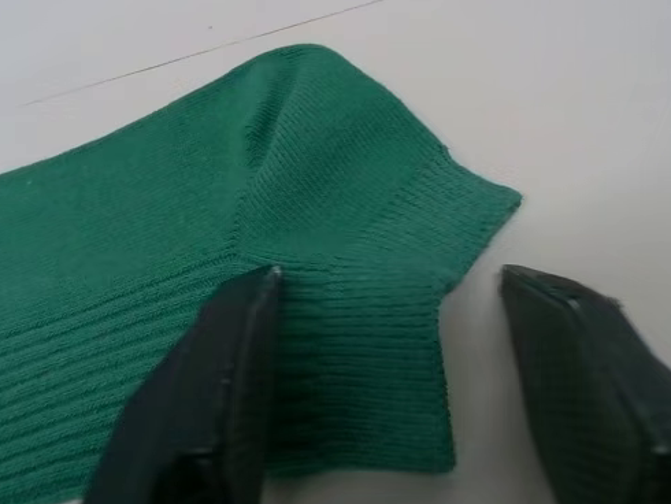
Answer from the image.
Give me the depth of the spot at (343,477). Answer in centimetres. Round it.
9

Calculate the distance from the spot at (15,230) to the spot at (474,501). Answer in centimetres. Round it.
11

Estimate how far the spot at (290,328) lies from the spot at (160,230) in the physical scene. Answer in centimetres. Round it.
4

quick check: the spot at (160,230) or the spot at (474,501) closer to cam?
spot at (474,501)

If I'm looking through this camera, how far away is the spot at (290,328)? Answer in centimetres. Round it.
9

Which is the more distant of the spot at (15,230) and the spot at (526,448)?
spot at (15,230)

